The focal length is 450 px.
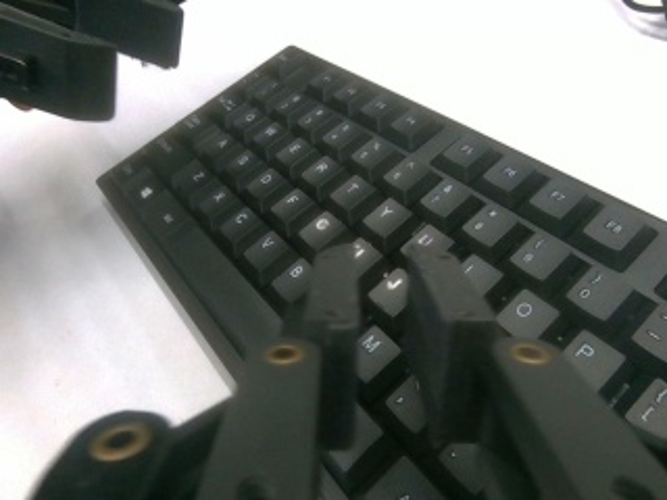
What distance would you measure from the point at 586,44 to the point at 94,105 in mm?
228

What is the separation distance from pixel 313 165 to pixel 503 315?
9.5 centimetres

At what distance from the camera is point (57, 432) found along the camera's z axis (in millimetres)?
162

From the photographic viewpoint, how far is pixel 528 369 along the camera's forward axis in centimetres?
6.3

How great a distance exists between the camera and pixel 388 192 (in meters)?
0.170

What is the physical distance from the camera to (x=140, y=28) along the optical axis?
7.21 inches

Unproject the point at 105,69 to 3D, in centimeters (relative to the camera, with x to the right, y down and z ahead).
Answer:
(-6.4, -5.1, 12.8)

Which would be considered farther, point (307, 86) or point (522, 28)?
point (522, 28)

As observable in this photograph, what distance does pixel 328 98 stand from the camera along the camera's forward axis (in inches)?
8.42

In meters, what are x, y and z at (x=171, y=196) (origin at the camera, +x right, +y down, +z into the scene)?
(-0.070, -0.023, 0.199)

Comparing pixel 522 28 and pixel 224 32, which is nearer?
pixel 522 28

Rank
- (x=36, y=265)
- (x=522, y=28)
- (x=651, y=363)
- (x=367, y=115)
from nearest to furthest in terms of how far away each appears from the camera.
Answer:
(x=651, y=363)
(x=367, y=115)
(x=36, y=265)
(x=522, y=28)

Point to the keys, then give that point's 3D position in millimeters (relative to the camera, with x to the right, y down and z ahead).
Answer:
(557, 201), at (72, -16, 144)

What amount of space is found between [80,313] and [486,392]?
0.594 ft

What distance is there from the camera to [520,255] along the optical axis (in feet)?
0.448

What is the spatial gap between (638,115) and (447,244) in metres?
0.117

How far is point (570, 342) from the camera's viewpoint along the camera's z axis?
0.393 ft

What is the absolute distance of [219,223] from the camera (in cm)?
18.2
